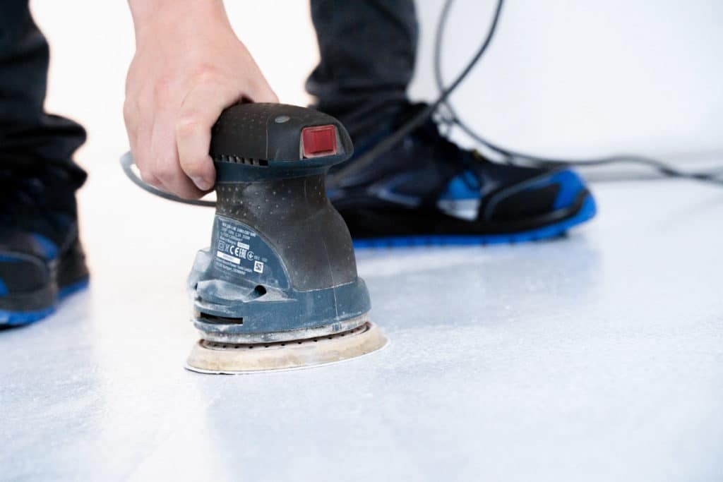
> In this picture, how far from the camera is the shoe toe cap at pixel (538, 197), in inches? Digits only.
41.8
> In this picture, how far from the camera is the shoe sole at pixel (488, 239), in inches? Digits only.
41.7
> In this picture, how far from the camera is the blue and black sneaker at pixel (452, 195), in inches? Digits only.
42.0
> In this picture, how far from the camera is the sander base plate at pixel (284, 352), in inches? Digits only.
28.1
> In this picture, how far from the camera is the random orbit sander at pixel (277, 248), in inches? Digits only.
27.9
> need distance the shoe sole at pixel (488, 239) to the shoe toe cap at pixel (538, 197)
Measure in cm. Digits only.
5.7
